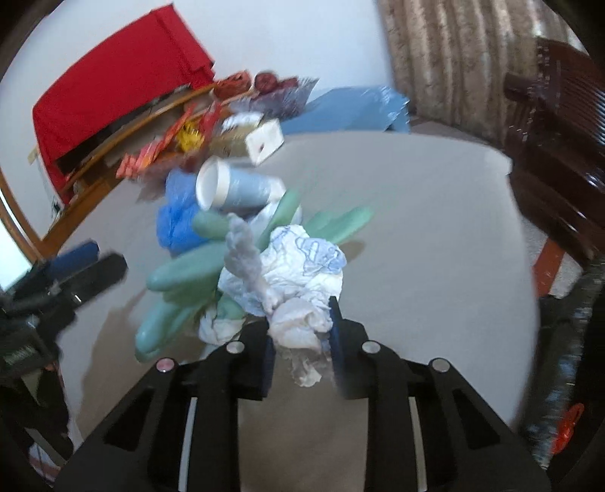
* **distance from camera to the crumpled white wrapper located at (299,276):** 11.0 centimeters.
* **depth at pixel (195,392):** 6.3 centimeters.
* **distant one of pixel (310,151), pixel (107,199):** Pixel (107,199).
* **pixel (324,183) camera depth:** 26.9 centimeters.
* **distant one of pixel (479,122), pixel (433,153):** Pixel (479,122).
* **Distance (pixel (107,199), the crumpled white wrapper located at (299,276)):** 96.3 centimeters.
* **pixel (178,258) distance to camera:** 12.2 centimeters.
